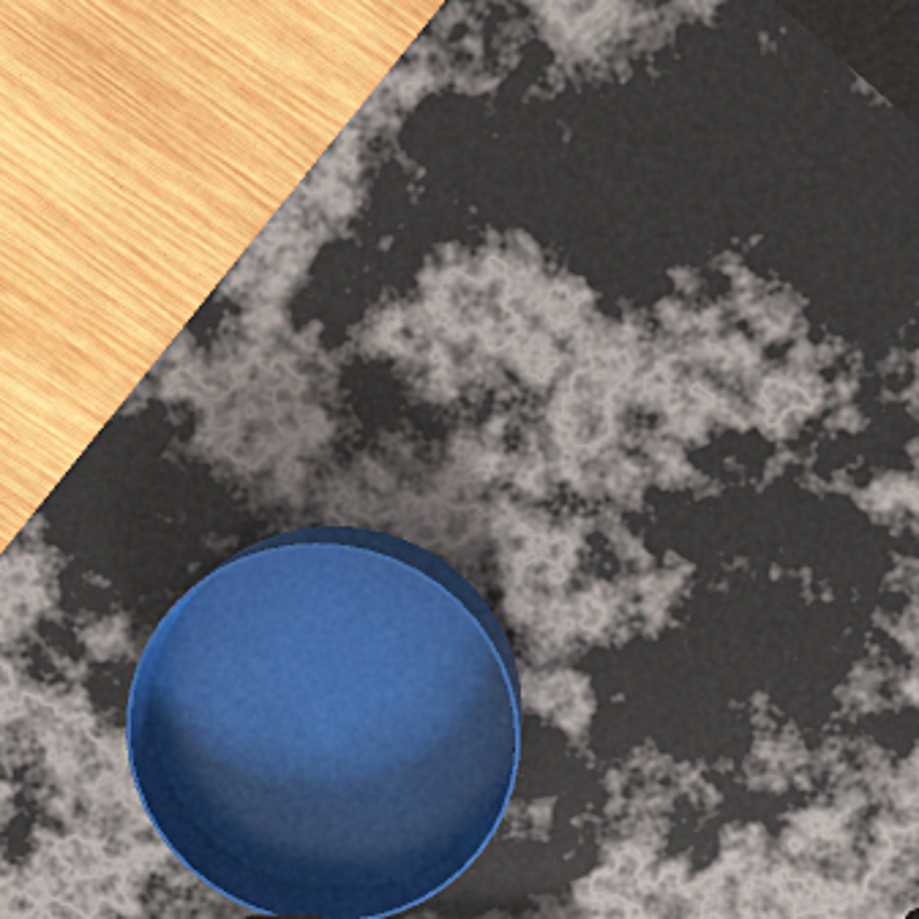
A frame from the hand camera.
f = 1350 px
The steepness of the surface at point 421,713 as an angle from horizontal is 0 degrees.
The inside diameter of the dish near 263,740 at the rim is 105 millimeters.
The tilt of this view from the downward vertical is 10 degrees.
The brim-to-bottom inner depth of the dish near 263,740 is 19 millimeters.
